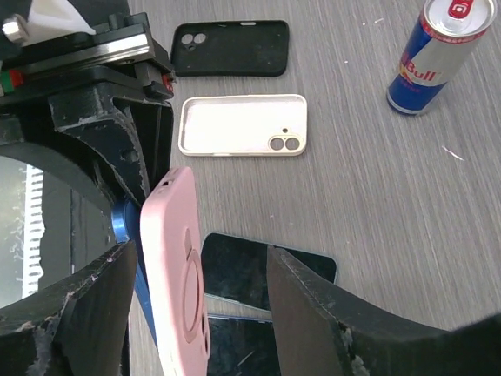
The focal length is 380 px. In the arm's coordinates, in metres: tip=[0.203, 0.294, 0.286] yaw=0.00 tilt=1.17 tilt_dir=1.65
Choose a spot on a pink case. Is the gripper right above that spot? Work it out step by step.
Pink case: pixel (180, 288)
Where the gripper would land: (251, 295)
Offset right in the image ≈ -0.021 m
Offset up in the image ≈ -0.009 m
Image right, in the arm's axes = (cos(yaw), sin(yaw)) = (cos(0.00), sin(0.00)) = (1.000, 0.000)
Image up, in the arm's axes = (-sin(yaw), cos(yaw)) = (0.000, 1.000)
Move = offset right * image right + offset up * image up = -0.021 * (1.000, 0.000) + (-0.009) * (0.000, 1.000) = (-0.021, -0.009) m
Goal = tip + move = (0.203, 0.294) + (-0.021, -0.009) = (0.182, 0.285) m
Distance to move = sqrt((-0.021)^2 + (-0.009)^2) = 0.023 m
Lined up (within 0.02 m)? 0.023 >= 0.02, so no
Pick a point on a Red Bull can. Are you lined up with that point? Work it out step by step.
Red Bull can: pixel (439, 53)
Where the gripper would land: (251, 295)
Offset right in the image ≈ 0.173 m
Offset up in the image ≈ 0.190 m
Image right, in the arm's axes = (cos(yaw), sin(yaw)) = (cos(0.00), sin(0.00)) = (1.000, 0.000)
Image up, in the arm's axes = (-sin(yaw), cos(yaw)) = (0.000, 1.000)
Move = offset right * image right + offset up * image up = 0.173 * (1.000, 0.000) + 0.190 * (0.000, 1.000) = (0.173, 0.190) m
Goal = tip + move = (0.203, 0.294) + (0.173, 0.190) = (0.376, 0.484) m
Distance to move = sqrt(0.173^2 + 0.190^2) = 0.257 m
Lined up (within 0.02 m)? 0.257 >= 0.02, so no
